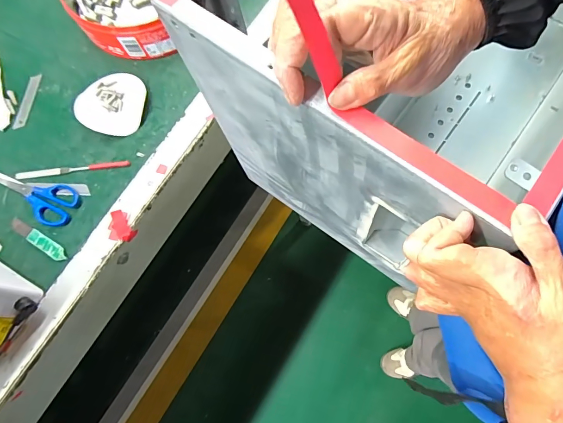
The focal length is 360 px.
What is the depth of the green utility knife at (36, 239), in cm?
52.6
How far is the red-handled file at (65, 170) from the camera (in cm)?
55.0
